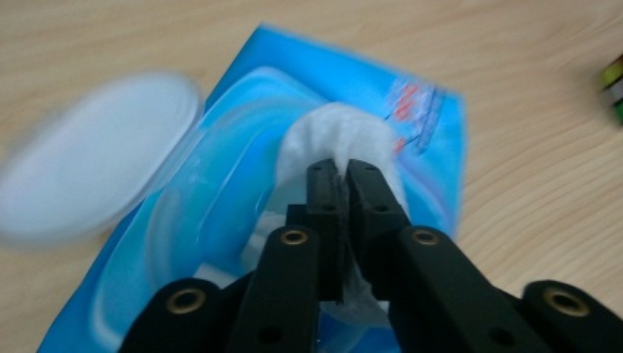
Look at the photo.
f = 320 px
(1) I need the actual distance from the spot at x=337, y=90 to the round translucent lid near x=94, y=177, not the on-screen one. Answer in a sentence.
Solution: The round translucent lid near x=94, y=177 lies at a distance from the spot at x=337, y=90 of about 150 millimeters.
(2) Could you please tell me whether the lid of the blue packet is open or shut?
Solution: It is open.
(3) Guess how far the spot at x=337, y=90 is from the lens. Use a full sentence.
Solution: The distance from the camera to the spot at x=337, y=90 comes out to 142 millimeters.
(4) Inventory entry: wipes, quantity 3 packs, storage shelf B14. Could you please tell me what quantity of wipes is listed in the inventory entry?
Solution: The listed quantity is 3 packs.
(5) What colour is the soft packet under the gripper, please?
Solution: The packet is blue.
(6) How far into the scene is the round translucent lid near x=94, y=177, counting from the camera? Answer in a sentence.
Solution: The round translucent lid near x=94, y=177 is at a depth of 185 millimeters.
(7) whats closer to the camera the spot at x=303, y=119 or the spot at x=240, y=75
Answer in a sentence.
Solution: When the spot at x=303, y=119 and the spot at x=240, y=75 are compared by distance to the camera, the closer is the spot at x=303, y=119.
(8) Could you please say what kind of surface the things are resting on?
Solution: They are resting on a light surface with a wood-grain look.
